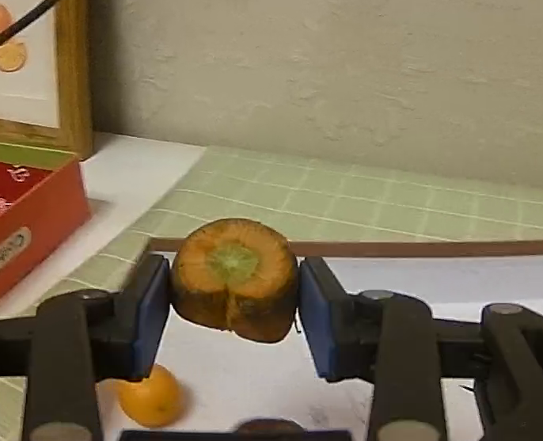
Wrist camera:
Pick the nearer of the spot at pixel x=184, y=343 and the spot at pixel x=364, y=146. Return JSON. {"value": "spot at pixel x=184, y=343"}
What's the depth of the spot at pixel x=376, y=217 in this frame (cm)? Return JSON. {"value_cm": 46.0}
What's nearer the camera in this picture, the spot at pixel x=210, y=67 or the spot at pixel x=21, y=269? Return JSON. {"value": "spot at pixel x=21, y=269"}
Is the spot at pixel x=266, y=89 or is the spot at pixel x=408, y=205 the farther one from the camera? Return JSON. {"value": "spot at pixel x=266, y=89"}
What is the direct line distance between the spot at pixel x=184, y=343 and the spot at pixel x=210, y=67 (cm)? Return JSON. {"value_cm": 32.6}
